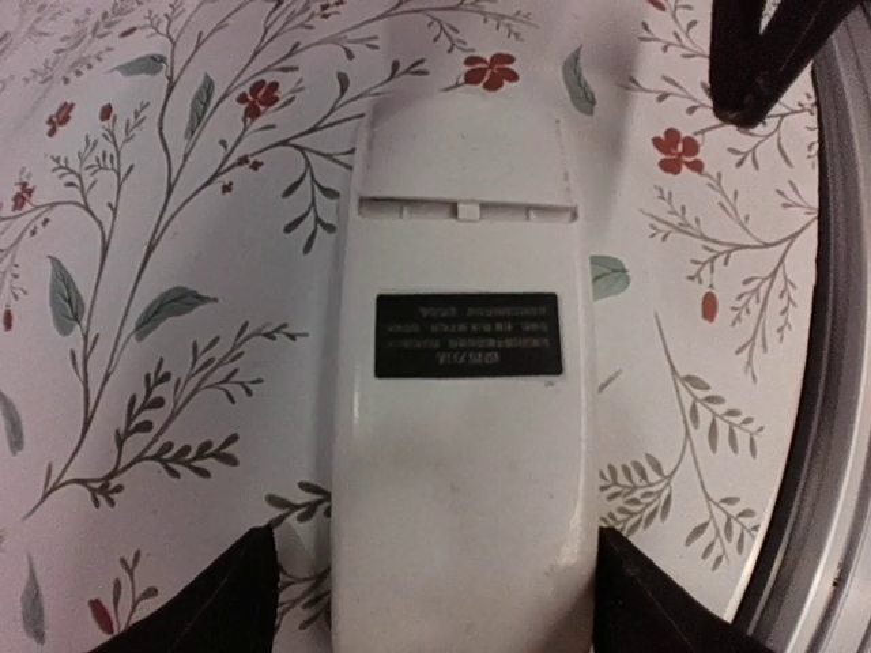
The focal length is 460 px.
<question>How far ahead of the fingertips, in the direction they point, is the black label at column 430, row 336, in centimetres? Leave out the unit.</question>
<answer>1.8</answer>
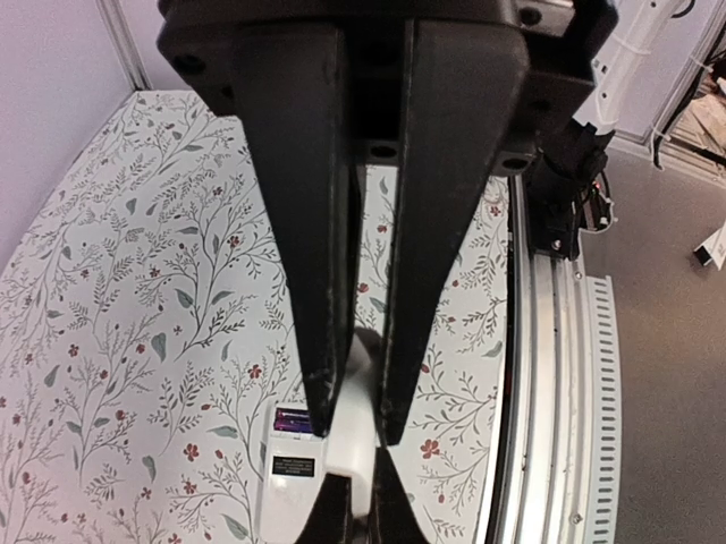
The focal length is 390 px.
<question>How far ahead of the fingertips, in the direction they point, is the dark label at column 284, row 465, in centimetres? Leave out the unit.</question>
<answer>13.8</answer>
